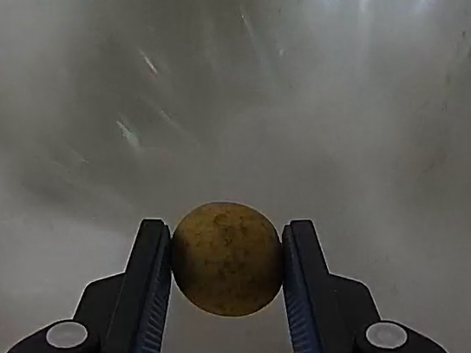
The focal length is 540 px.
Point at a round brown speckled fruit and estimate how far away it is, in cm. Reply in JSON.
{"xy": [229, 268], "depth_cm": 10.7}
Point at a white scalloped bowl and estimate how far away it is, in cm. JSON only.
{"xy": [402, 64], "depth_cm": 19.3}
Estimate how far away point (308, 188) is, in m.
0.181
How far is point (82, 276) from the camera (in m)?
0.157
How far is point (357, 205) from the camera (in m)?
0.179
